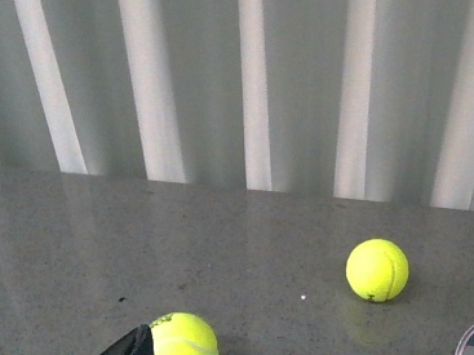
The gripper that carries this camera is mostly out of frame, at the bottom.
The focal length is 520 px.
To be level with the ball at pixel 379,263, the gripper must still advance 369 mm.
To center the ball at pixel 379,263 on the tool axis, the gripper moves 59 mm to the right and 216 mm down.
